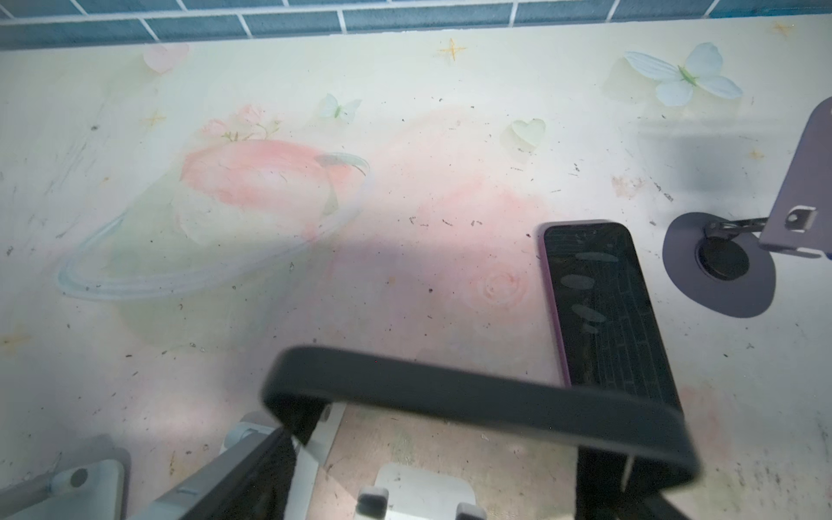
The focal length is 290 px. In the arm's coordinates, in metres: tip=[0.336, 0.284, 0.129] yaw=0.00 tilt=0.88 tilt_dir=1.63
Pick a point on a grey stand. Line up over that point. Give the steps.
Grey stand: pixel (720, 270)
Spot straight below the gripper: (431, 422)
Offset right in the picture ≈ 0.231 m
Offset up in the picture ≈ 0.101 m
Picture right, in the arm's axes = (cos(yaw), sin(yaw)) = (cos(0.00), sin(0.00)) = (1.000, 0.000)
Picture up, in the arm's axes = (-sin(yaw), cos(yaw)) = (0.000, 1.000)
Move = offset right × picture right + offset up × picture up = 0.231 × (1.000, 0.000) + 0.101 × (0.000, 1.000) = (0.231, 0.101) m
Target = tip + move = (0.336, 0.284) + (0.231, 0.101) = (0.567, 0.385) m
Length of the move = √(0.231² + 0.101²) = 0.252 m
Lined up to begin with (within 0.02 m)? 0.252 ≥ 0.02, so no
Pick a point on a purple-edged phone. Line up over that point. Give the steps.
Purple-edged phone: pixel (602, 306)
Spot straight below the gripper: (431, 422)
Offset right in the picture ≈ 0.129 m
Offset up in the picture ≈ 0.073 m
Picture right, in the arm's axes = (cos(yaw), sin(yaw)) = (cos(0.00), sin(0.00)) = (1.000, 0.000)
Picture up, in the arm's axes = (-sin(yaw), cos(yaw)) = (0.000, 1.000)
Move = offset right × picture right + offset up × picture up = 0.129 × (1.000, 0.000) + 0.073 × (0.000, 1.000) = (0.129, 0.073) m
Target = tip + move = (0.336, 0.284) + (0.129, 0.073) = (0.465, 0.357) m
Length of the move = √(0.129² + 0.073²) = 0.148 m
Lined up to begin with (within 0.02 m)? 0.148 ≥ 0.02, so no
